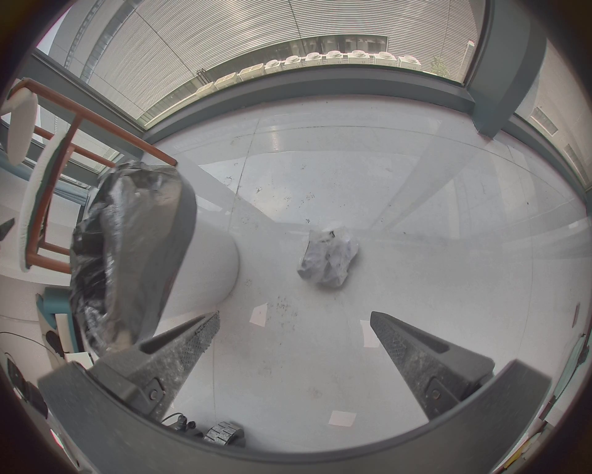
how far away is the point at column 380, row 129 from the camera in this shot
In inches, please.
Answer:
11.8
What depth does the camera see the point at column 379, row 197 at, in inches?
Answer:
10.7
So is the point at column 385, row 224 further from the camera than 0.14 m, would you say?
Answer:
Yes.
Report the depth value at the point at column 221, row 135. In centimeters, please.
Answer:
42.3
